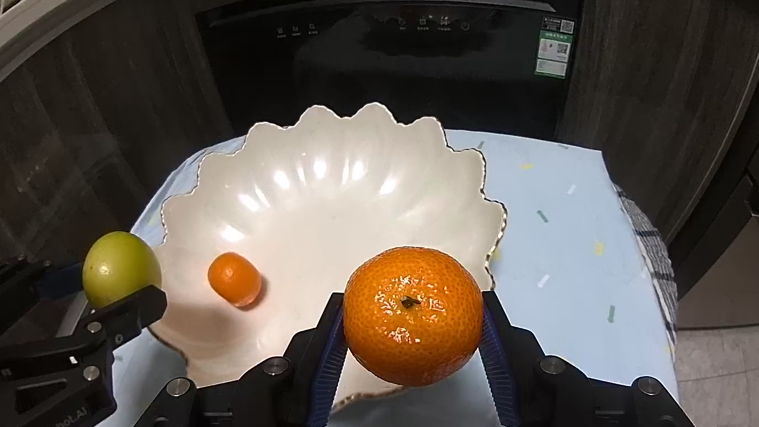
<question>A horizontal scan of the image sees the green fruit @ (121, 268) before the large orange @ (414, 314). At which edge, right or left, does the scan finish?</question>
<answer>right</answer>
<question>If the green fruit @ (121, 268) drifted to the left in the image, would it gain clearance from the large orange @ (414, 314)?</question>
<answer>yes</answer>
